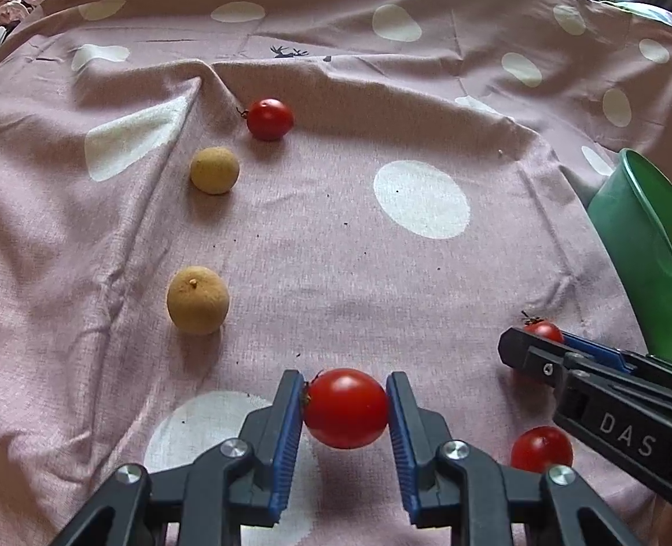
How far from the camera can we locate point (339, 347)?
0.499 feet

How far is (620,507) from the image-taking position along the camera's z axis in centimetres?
9.2

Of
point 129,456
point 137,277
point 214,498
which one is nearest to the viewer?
point 214,498

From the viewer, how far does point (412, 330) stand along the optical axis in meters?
0.165

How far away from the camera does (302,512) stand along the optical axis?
108 millimetres

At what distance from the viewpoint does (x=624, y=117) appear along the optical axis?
1.336ft

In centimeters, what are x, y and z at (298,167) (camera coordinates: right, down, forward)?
(-2.3, -6.5, 21.1)

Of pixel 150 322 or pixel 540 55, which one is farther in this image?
pixel 540 55

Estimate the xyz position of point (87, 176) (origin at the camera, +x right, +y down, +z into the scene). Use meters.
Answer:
(-0.138, -0.055, 0.157)

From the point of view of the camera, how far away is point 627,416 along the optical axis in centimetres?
6.2

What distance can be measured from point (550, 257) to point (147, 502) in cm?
23.6

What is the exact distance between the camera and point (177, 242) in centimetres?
15.9

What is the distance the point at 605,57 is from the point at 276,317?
0.684m

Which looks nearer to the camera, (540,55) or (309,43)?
(309,43)

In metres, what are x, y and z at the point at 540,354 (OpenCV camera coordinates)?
(0.086, 0.034, 0.130)

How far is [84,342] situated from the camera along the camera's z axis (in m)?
0.095

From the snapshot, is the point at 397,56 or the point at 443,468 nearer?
the point at 443,468

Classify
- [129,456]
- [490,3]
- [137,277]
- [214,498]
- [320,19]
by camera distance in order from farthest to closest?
[490,3], [320,19], [137,277], [129,456], [214,498]

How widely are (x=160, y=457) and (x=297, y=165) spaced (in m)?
0.175

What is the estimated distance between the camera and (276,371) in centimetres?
13.9

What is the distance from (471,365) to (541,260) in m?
0.092

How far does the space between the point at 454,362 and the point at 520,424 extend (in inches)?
1.87

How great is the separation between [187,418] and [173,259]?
0.073 m
